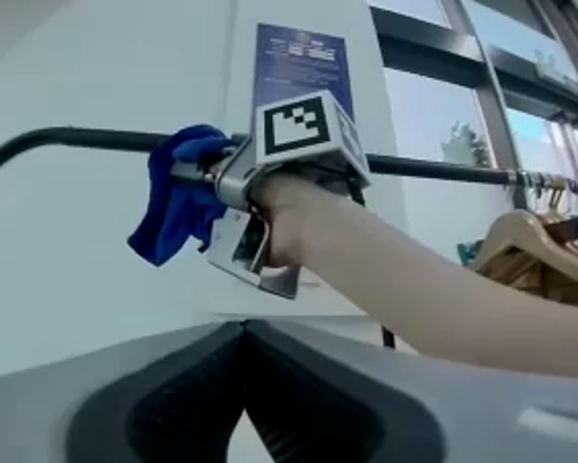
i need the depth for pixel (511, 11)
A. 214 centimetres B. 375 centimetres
A.
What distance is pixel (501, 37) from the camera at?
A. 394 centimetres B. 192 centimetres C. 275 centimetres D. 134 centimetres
B.
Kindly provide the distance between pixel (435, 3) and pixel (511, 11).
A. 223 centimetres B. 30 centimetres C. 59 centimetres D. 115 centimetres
D.
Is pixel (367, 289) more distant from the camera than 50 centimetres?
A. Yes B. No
B.
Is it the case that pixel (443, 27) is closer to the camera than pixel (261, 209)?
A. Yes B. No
B.
